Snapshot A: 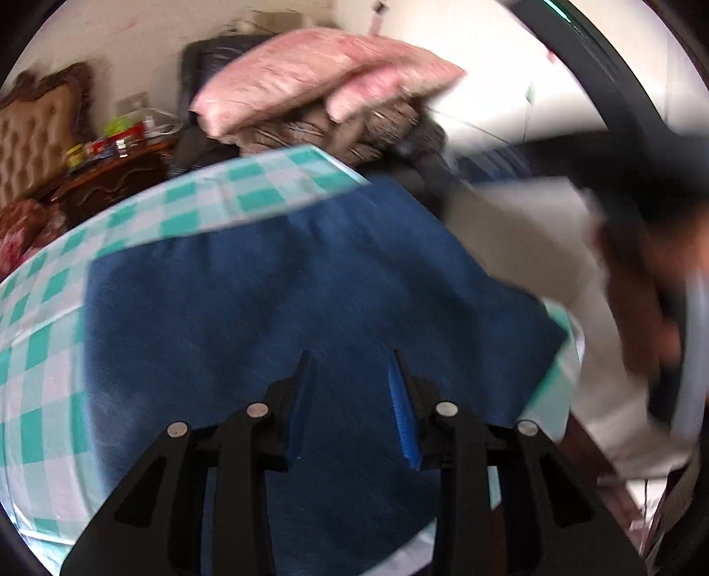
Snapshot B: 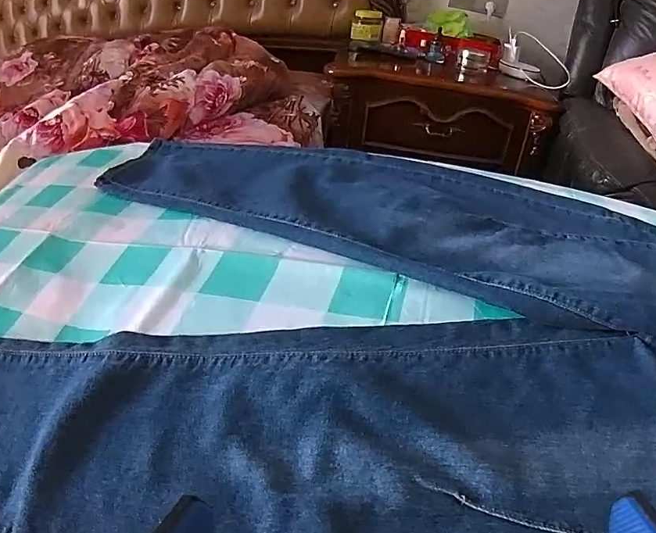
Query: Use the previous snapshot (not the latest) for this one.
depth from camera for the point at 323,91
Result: Maybe 58.8 centimetres.
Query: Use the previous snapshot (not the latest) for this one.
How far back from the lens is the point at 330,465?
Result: I'd estimate 10.8 centimetres.
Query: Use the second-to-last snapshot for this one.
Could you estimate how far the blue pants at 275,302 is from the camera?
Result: It's 17.3 centimetres away.
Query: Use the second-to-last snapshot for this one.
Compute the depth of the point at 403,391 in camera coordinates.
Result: Close to 8.8 centimetres.
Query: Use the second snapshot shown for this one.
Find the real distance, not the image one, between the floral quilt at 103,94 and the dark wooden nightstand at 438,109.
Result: Close to 76.2 centimetres.
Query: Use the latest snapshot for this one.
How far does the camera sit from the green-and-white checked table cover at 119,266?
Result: Depth: 44.3 centimetres.
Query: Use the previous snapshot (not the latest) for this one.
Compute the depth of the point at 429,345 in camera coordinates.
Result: Roughly 15.9 centimetres from the viewpoint.
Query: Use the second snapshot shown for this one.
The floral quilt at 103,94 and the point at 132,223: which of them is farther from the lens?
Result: The floral quilt at 103,94 lies farther out.
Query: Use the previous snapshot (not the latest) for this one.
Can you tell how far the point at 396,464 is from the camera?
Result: Its depth is about 10.9 centimetres.
